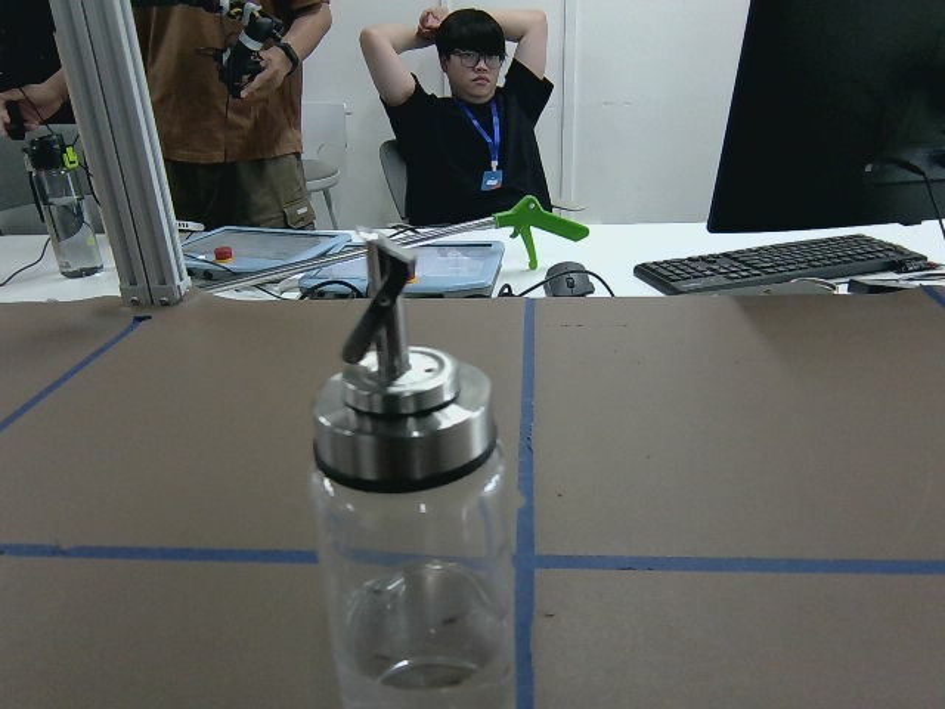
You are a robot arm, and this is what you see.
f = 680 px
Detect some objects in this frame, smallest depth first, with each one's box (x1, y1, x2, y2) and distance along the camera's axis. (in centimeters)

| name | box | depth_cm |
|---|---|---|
| clear spray bottle | [313, 238, 514, 709] | 17.6 |
| black computer monitor | [707, 0, 945, 232] | 74.5 |
| black computer mouse | [543, 261, 594, 297] | 100.6 |
| blue tablet device | [300, 242, 504, 298] | 105.3 |
| black keyboard | [633, 235, 927, 295] | 107.1 |
| green grabber tool | [201, 195, 589, 292] | 108.4 |
| blue tablet device | [182, 226, 350, 281] | 111.8 |
| clear glass bottle | [25, 133, 103, 278] | 111.8 |
| gray chair | [379, 139, 408, 223] | 202.7 |
| gray chair | [301, 102, 347, 229] | 237.8 |

